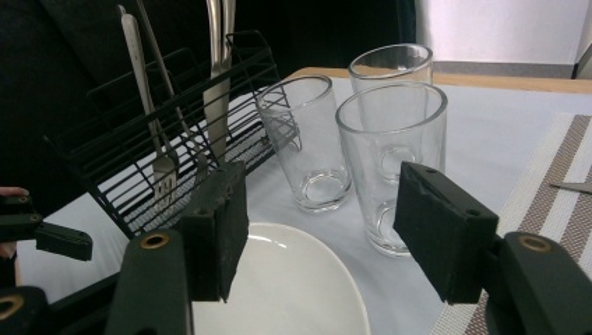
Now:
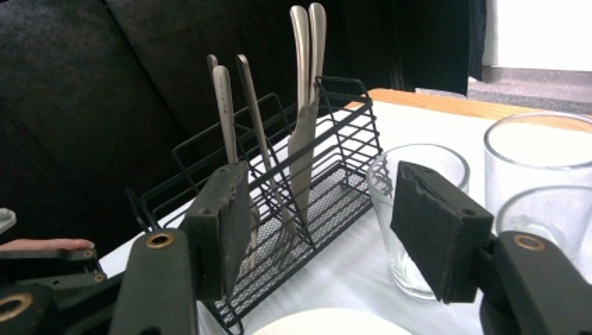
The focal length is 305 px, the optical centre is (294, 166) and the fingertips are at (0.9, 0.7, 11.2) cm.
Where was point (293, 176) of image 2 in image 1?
[209, 125]
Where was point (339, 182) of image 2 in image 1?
[252, 131]
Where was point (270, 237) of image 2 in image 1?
[187, 181]
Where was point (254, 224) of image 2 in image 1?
[173, 167]
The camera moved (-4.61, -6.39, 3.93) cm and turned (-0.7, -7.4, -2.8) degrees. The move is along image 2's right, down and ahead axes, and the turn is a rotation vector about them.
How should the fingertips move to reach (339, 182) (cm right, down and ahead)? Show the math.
Same point in image 1: (252, 131)
Lens distortion: small
Corrected for the turn = (252, 131) rotated by (0.7, 7.4, 2.8) degrees = (293, 127)
Parallax in y = 127 - 182 = -55 px
Pixels from centre = 127 - 166 = -39 px
Depth = (focal length * move down - pixels from centre * move ahead) / parallax = (305 * (-6.39) - (-39) * 3.93) / (-55) = (-1948.95 - (-153.27)) / (-55) = -1795.68 / (-55) = 32.6 cm
Right of the camera = (x - centre x) * depth / focal length = (339 - 294) * 32.6 / 305 = 4.8 cm
Down from the camera = (y - centre y) * depth / focal length = (182 - 166) * 32.6 / 305 = 1.7 cm
From the fingertips = (right, down, depth) - fingertips = (4.8, 1.7, 32.6) - (0.9, 0.7, 11.2) = (3.9, 1.0, 21.4) cm
If I closed now, would that point be between the fingertips? no
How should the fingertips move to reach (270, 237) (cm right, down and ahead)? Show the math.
Same point in image 1: (187, 181)
Lens distortion: small
Corrected for the turn = (187, 181) rotated by (0.7, 7.4, 2.8) degrees = (229, 173)
Parallax in y = 173 - 237 = -64 px
Pixels from centre = 173 - 166 = 7 px
Depth = (focal length * move down - pixels from centre * move ahead) / parallax = (305 * (-6.39) - 7 * 3.93) / (-64) = (-1948.95 - 27.51) / (-64) = -1976.46 / (-64) = 30.9 cm
Right of the camera = (x - centre x) * depth / focal length = (270 - 294) * 30.9 / 305 = -2.4 cm
Down from the camera = (y - centre y) * depth / focal length = (237 - 166) * 30.9 / 305 = 7.2 cm
From the fingertips = (right, down, depth) - fingertips = (-2.4, 7.2, 30.9) - (0.9, 0.7, 11.2) = (-3.3, 6.5, 19.7) cm
If I closed now, would that point be between the fingertips? no
